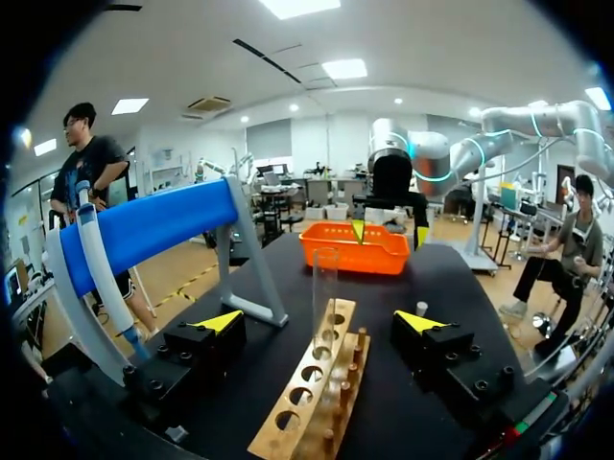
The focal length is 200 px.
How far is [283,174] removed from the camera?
5505 millimetres

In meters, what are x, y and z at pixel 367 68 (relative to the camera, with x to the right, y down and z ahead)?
(0.776, -2.617, 2.214)

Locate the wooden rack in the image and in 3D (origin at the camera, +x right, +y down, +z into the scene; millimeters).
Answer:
[313, 383], at (-4, 141, 164)

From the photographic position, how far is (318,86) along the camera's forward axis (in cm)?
305.2

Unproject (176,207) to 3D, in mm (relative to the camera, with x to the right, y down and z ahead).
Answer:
(-173, -40, 205)

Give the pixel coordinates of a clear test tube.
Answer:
(325, 284)

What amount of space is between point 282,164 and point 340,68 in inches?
141.41

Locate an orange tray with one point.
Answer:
[356, 249]

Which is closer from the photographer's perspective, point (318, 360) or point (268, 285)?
point (318, 360)

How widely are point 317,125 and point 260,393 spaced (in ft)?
18.695

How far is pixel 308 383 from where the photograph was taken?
0.164 meters

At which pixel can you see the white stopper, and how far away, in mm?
[421,308], 340 mm

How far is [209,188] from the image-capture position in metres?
0.255

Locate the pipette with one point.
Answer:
(105,277)

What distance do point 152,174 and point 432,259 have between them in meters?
4.711

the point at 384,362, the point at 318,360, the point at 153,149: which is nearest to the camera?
the point at 318,360

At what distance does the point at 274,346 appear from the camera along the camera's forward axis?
0.306 m

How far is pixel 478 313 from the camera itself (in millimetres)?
317

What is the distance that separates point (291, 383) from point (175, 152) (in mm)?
5215

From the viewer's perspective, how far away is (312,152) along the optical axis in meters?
5.175

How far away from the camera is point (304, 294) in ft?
1.476

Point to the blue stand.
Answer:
(153, 224)

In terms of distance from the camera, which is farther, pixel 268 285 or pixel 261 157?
pixel 261 157
